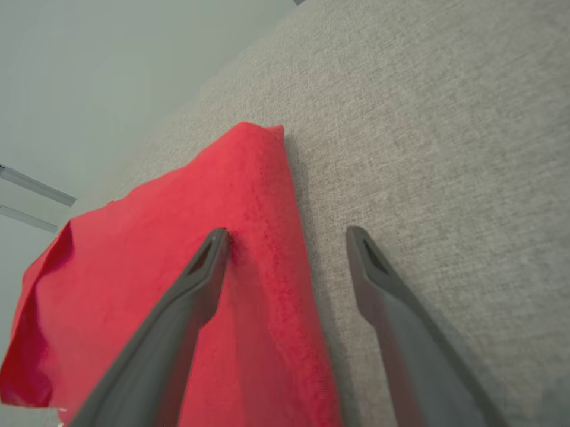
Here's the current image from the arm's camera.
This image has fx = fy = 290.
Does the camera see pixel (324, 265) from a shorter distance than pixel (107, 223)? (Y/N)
Y

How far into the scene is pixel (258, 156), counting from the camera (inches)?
4.8 inches

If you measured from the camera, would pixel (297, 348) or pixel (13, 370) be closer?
pixel (297, 348)

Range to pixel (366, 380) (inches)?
3.7 inches

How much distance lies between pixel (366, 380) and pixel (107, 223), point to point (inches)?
6.1 inches

